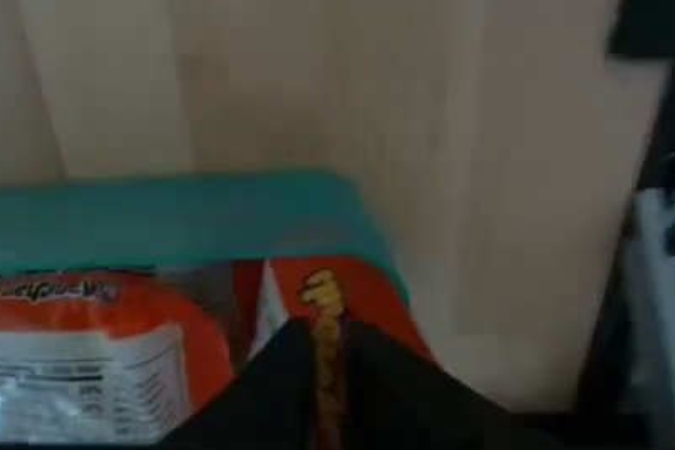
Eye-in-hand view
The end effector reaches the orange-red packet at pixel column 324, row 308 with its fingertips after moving 0 centimetres left, 1 centimetre up and 0 centimetres back.
